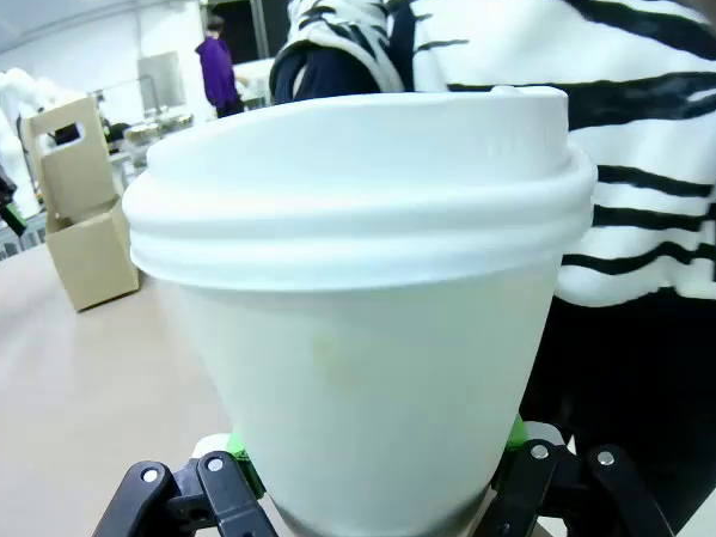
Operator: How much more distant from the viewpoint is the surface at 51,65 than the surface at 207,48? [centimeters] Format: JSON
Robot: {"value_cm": 67}
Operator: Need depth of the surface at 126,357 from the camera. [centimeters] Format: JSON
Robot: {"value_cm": 33}
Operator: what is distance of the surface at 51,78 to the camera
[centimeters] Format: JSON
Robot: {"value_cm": 440}
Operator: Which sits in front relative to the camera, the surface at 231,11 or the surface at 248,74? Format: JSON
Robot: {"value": "surface at 248,74"}
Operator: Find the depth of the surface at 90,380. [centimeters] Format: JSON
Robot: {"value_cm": 30}
